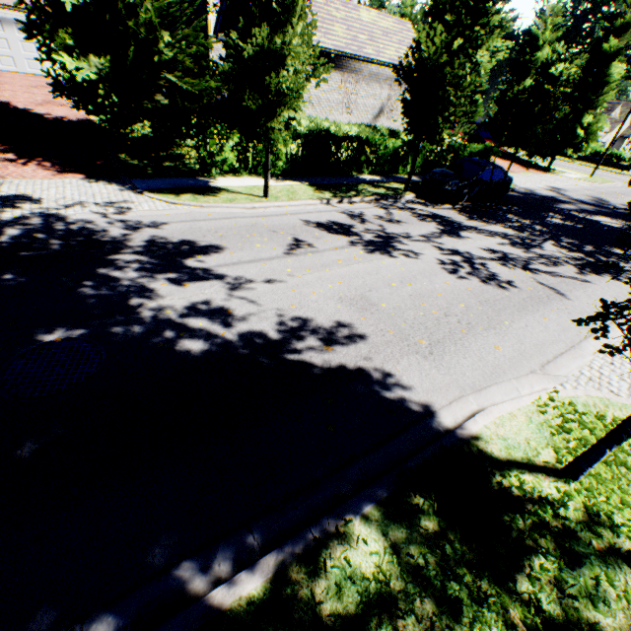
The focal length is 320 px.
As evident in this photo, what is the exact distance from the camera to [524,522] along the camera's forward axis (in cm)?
331

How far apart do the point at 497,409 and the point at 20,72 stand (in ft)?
112

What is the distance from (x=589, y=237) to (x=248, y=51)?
14.0m

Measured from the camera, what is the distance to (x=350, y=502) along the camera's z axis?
324cm

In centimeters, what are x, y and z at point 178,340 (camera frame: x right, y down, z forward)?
(-214, 39, 494)

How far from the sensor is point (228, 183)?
38.8 feet

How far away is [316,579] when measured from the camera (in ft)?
8.87

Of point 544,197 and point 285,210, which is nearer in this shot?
point 285,210

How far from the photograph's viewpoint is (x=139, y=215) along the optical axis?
28.1 ft

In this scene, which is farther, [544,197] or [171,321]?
[544,197]

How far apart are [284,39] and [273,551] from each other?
1041 cm

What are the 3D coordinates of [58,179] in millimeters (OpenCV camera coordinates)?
(-8179, -4317, 10047)

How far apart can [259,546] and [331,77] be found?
64.2 feet

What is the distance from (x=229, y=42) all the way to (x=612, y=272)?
12757 millimetres

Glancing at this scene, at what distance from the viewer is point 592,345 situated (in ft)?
20.7

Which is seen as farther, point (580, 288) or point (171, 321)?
point (580, 288)

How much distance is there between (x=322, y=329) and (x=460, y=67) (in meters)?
10.8

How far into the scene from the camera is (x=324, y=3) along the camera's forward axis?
16000 millimetres

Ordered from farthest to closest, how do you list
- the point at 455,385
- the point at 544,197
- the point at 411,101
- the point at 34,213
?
1. the point at 544,197
2. the point at 411,101
3. the point at 34,213
4. the point at 455,385

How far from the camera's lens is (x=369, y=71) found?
17.1m

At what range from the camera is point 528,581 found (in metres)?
2.85

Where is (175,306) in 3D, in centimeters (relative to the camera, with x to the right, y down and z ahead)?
(-249, -17, 562)

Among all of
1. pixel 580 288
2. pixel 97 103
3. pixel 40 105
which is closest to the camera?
pixel 580 288
